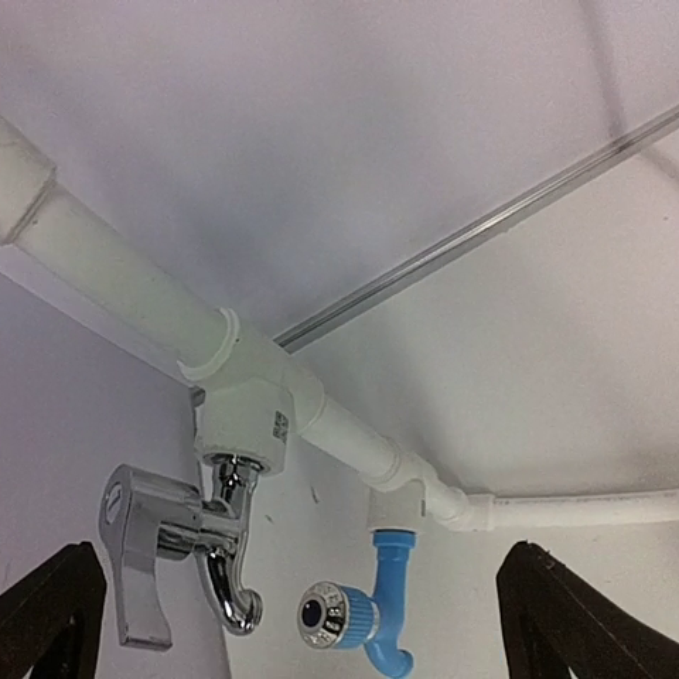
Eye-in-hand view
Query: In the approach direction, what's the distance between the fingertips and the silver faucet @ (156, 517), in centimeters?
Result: 4.9
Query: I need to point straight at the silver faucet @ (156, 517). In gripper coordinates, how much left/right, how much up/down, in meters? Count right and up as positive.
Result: -0.053, -0.038
